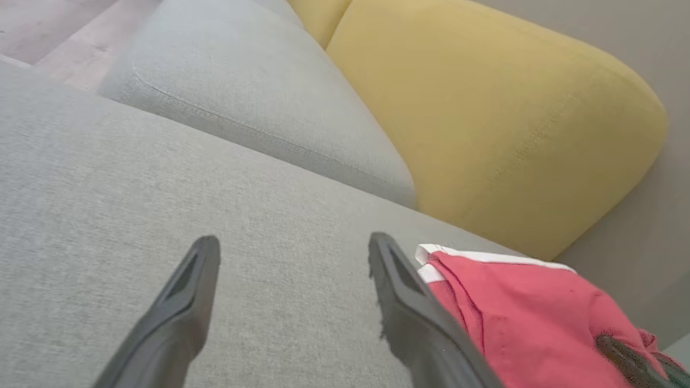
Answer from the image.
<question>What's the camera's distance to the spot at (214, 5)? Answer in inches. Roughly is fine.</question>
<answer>37 in</answer>
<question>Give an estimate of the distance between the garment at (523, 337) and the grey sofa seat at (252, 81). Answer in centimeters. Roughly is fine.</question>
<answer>53 cm</answer>
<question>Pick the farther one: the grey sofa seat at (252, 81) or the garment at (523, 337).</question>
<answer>the grey sofa seat</answer>
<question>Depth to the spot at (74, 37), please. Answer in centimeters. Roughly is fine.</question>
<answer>120 cm</answer>
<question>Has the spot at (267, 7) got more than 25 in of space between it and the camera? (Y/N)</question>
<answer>Y</answer>
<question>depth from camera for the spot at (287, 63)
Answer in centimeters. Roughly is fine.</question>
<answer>80 cm</answer>
